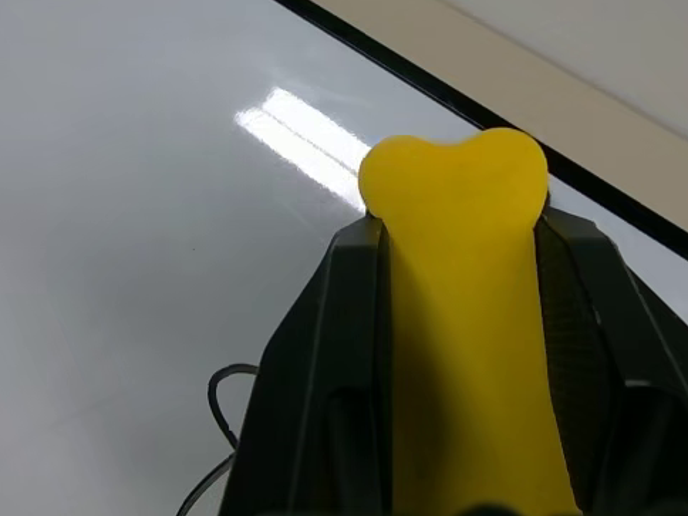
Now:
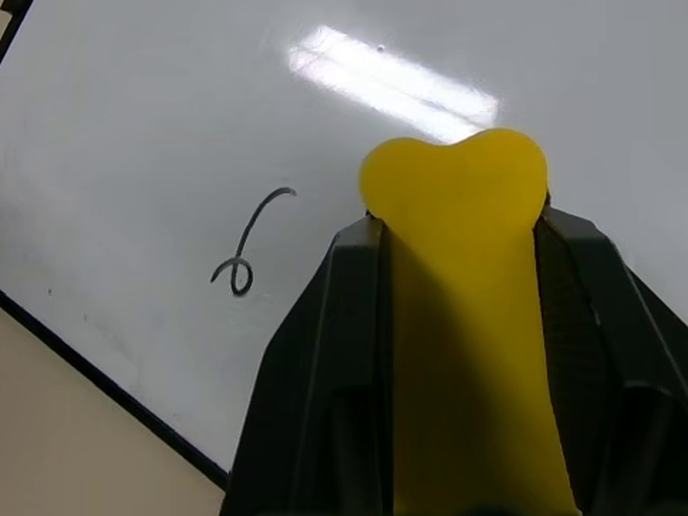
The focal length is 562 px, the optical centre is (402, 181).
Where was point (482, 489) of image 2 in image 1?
moved
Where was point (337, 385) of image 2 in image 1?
on the gripper
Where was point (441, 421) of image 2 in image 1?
moved
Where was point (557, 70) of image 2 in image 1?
hidden
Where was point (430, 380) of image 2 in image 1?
moved
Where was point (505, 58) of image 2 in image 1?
hidden
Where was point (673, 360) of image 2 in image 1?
on the gripper
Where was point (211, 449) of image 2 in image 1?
out of view
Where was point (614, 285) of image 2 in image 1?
on the gripper
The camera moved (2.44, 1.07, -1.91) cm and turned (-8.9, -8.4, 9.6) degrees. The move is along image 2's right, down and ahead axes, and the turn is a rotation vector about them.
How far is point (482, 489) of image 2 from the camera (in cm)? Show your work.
Match in image 1: it moved, so can't triangulate
Depth by eye ≈ 8.3 cm
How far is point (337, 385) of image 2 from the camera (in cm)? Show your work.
Match in image 1: it moves with the camera, so can't triangulate
Depth by eye ≈ 6.1 cm
